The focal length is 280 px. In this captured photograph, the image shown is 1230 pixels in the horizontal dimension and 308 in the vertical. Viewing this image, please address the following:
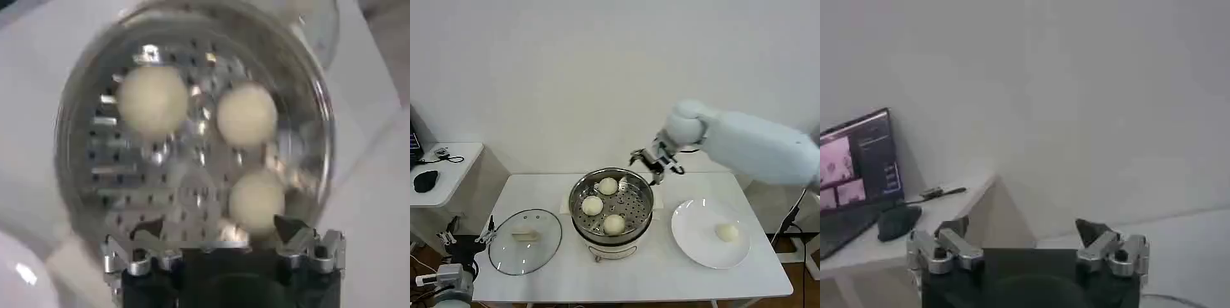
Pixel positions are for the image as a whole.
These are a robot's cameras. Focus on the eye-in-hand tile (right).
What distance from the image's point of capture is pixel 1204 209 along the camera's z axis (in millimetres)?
625

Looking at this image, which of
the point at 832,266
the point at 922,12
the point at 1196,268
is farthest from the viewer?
the point at 922,12

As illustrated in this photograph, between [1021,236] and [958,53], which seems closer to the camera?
[958,53]

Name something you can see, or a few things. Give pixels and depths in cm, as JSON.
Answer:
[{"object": "laptop", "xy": [844, 168], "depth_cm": 77.1}]

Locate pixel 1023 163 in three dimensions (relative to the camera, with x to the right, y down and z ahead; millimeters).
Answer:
(-5, 24, 698)

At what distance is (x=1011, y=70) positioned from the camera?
652 millimetres

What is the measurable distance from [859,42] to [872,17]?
78 mm

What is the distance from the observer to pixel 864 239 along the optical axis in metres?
0.510

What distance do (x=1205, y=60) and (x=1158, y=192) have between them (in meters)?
0.287

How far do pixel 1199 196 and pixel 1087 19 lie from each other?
45.5 centimetres

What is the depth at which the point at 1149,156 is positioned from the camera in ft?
2.065

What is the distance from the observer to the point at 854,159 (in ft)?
2.496

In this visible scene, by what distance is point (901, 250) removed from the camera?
0.406 m

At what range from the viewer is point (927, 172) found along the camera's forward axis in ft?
2.513

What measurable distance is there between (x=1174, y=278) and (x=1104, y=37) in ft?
1.575

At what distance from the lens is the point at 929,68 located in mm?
696

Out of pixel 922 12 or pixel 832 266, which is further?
pixel 922 12

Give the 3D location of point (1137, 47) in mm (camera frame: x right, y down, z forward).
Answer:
(233, -221, 584)
